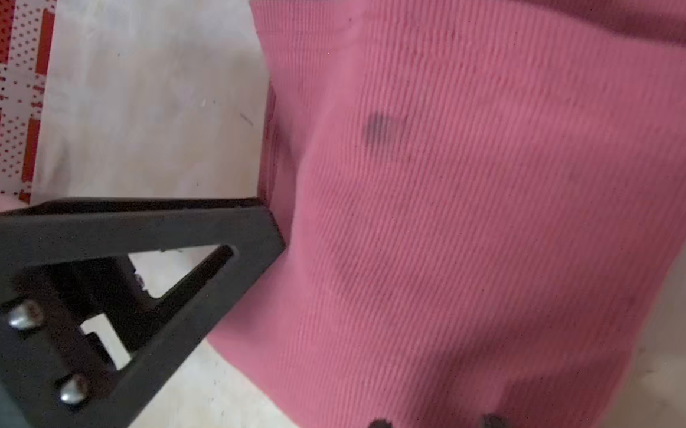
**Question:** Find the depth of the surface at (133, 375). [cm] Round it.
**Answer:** 13

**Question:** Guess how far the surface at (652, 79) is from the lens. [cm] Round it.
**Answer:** 8

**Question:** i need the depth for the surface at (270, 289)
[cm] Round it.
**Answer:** 16

